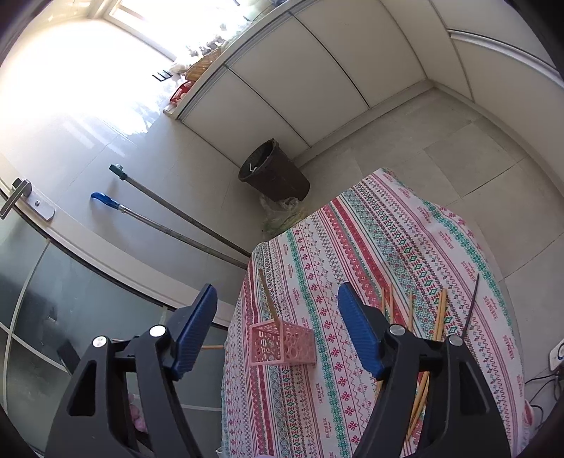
Prompt: Estimate depth: pixel 241,187. Use cm. Digits only.
Response: 118.7

Prompt: How far does pixel 159,204 lie from the point of view of this shot (cm)? Digits only.
Response: 72.7

Prompt: Distance of pixel 379,68 from the lens (cm)? Digits only.
Response: 74.4

Prompt: How do pixel 464,205 and pixel 381,222 compare, which is closer to the camera?
Response: pixel 381,222

